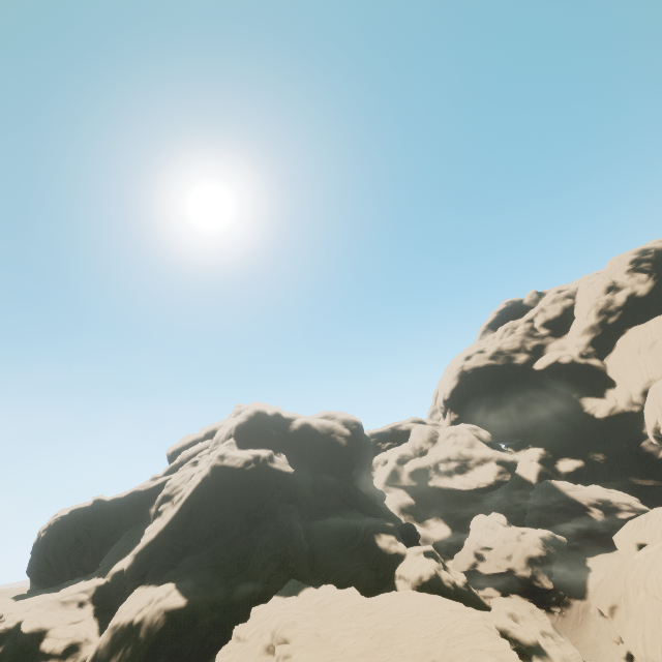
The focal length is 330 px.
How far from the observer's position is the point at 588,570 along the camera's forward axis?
52.3 metres

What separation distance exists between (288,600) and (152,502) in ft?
122

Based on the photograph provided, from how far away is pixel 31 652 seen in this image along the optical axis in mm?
34344

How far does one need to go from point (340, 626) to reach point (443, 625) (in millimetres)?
9246

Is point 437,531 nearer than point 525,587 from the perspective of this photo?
No

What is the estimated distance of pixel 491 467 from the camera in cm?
7600

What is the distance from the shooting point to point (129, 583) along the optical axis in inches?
1677

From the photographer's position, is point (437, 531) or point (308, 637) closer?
point (308, 637)

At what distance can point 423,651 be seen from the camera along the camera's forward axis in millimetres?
26422

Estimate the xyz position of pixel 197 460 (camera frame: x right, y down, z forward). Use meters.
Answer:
(-26.38, 25.57, 65.19)

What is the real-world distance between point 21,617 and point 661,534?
260 feet

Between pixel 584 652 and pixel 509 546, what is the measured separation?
55.3ft

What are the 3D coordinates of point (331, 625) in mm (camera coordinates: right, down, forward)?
(47, 26700, 30031)

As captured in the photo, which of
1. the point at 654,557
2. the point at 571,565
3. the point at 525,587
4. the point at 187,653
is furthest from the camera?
the point at 571,565

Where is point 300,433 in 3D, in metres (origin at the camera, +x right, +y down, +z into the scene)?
(-6.65, 22.45, 72.19)

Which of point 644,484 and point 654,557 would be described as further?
point 644,484

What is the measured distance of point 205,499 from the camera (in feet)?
169

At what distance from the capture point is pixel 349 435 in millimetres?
75250

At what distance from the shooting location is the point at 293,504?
54.8 m

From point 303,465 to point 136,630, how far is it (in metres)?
34.2

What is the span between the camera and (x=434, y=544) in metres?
74.0

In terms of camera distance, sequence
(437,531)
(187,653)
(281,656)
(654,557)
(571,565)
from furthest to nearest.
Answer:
1. (437,531)
2. (571,565)
3. (654,557)
4. (187,653)
5. (281,656)

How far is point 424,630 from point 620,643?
26.1 meters
